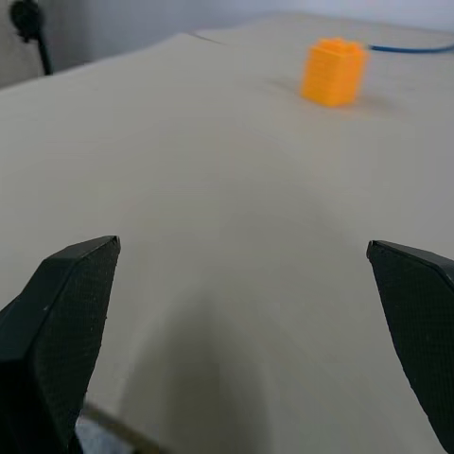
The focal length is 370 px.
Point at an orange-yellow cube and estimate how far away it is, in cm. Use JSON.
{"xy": [336, 61], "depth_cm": 26.9}
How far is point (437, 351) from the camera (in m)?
0.072
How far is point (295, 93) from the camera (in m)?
0.315
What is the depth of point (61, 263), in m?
0.074
